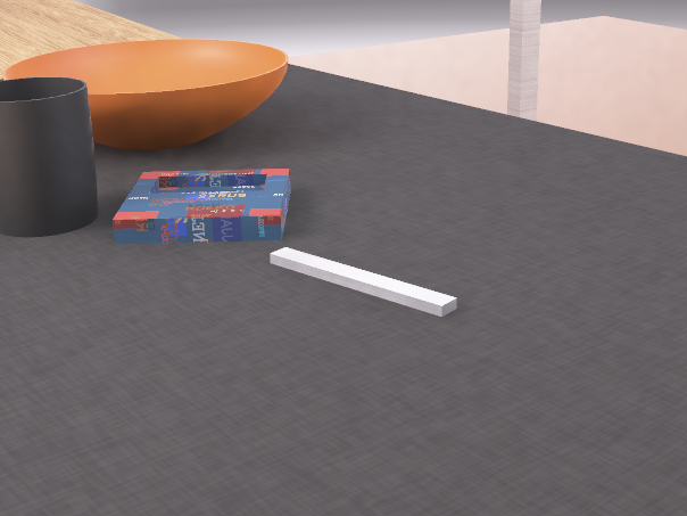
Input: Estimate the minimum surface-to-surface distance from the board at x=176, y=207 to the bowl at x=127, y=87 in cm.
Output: 3.9
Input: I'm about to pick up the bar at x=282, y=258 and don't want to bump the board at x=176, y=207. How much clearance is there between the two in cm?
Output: 1.9
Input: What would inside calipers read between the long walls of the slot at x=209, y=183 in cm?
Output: 2.4
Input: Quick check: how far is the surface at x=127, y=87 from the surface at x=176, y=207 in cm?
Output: 21.9
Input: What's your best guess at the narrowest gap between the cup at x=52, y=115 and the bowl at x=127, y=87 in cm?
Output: 4.0
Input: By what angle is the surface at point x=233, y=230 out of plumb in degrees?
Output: 0
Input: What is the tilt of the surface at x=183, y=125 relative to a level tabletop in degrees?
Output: 39
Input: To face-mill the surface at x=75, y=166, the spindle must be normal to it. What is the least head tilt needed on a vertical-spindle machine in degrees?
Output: 88
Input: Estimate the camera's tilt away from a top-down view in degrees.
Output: 69
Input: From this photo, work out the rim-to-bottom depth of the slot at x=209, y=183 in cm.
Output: 0.5
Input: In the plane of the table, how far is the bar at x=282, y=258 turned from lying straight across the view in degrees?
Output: 41
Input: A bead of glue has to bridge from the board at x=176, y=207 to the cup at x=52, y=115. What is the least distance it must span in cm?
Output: 1.4
